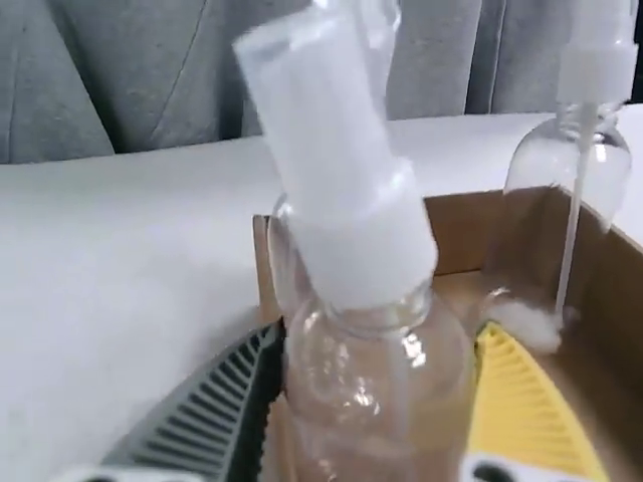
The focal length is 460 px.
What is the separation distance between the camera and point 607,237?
18.4cm

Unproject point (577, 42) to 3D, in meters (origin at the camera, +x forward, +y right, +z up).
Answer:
(0.144, 0.083, 0.061)

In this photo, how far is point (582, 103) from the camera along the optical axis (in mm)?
148

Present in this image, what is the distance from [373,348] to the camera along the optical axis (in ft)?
0.29

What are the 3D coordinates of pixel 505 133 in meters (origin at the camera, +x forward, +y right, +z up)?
(0.382, 0.161, 0.086)

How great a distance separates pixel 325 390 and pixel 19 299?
0.19 m

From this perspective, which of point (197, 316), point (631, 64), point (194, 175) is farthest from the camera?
point (194, 175)

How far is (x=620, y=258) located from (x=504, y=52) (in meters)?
0.29

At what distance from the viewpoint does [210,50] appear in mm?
319

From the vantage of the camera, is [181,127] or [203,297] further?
[181,127]

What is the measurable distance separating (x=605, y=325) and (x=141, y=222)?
23.8 cm

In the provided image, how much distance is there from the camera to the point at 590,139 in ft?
0.49

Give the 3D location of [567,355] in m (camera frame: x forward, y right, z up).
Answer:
(0.201, 0.112, -0.053)

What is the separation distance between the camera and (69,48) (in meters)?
0.33

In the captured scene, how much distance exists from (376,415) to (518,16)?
0.41m

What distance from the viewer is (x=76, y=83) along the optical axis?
320 mm

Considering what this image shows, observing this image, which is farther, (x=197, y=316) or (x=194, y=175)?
(x=194, y=175)

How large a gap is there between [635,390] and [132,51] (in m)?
0.34

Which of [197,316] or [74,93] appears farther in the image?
[74,93]

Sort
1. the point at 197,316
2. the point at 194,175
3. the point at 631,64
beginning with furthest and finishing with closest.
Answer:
the point at 194,175 → the point at 197,316 → the point at 631,64

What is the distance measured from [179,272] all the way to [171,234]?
0.03 meters

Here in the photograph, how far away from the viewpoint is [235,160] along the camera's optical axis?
32.2cm

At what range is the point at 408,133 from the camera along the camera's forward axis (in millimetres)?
374
